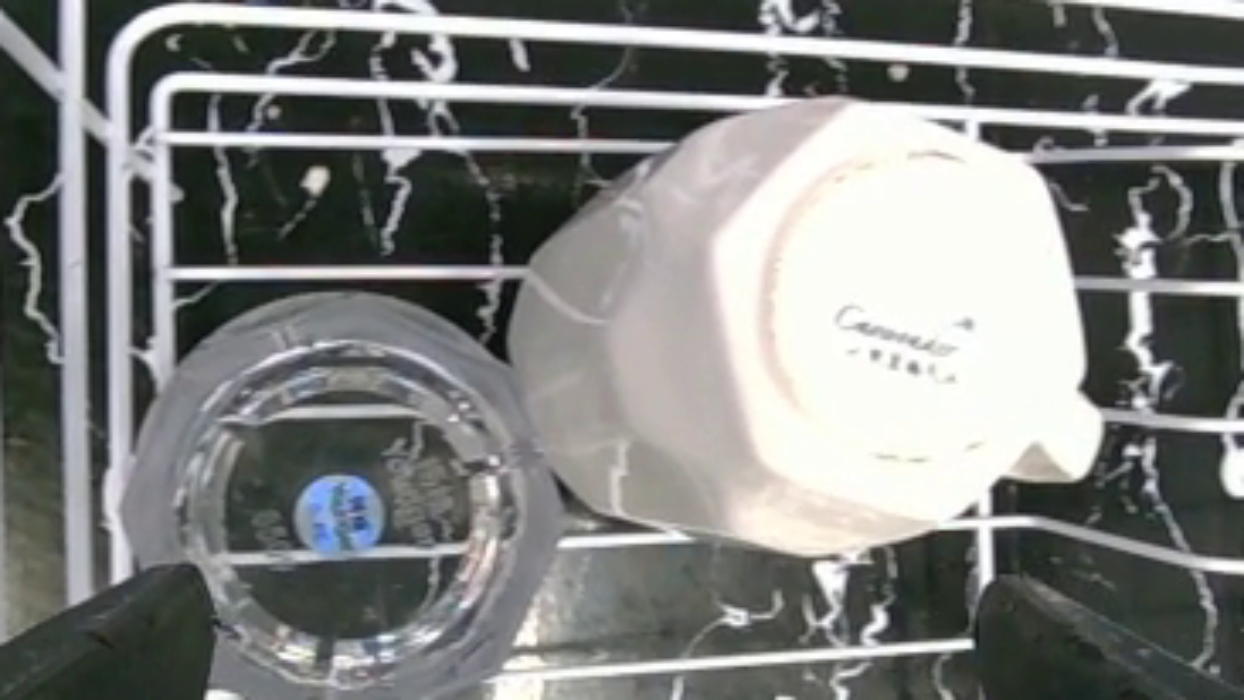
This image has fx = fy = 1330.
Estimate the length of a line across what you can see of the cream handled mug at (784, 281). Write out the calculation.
Real size: about 7.1 cm
Edges: (751, 114), (838, 551)
Size in the image = sqrt((838 - 751)^2 + (551 - 114)^2) = 446 px
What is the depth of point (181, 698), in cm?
13.8
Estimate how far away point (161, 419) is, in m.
0.195
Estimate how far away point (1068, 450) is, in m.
0.258
